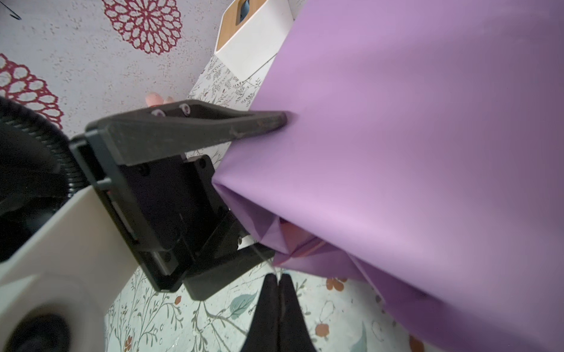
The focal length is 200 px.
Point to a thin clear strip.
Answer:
[263, 258]

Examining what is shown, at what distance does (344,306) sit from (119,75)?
0.674m

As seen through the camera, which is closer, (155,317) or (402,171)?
(402,171)

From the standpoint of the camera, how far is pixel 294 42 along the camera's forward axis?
13.1cm

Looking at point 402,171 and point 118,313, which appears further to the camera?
point 118,313

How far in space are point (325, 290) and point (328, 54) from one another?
0.133 meters

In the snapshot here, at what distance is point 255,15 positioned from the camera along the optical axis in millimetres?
274

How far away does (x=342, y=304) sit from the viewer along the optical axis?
0.125m

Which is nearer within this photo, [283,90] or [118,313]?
[283,90]

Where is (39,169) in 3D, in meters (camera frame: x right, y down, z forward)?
(-0.136, -0.003, 0.110)

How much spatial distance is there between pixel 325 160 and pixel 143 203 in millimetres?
96

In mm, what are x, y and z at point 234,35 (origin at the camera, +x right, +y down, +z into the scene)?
(-70, -194, 292)

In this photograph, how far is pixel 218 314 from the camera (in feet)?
0.584

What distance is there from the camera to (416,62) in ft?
0.239

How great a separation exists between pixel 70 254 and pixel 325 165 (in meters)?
0.117

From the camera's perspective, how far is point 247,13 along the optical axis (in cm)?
29.6

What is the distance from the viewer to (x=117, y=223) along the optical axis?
0.368ft

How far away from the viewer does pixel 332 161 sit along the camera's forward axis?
7.7 cm
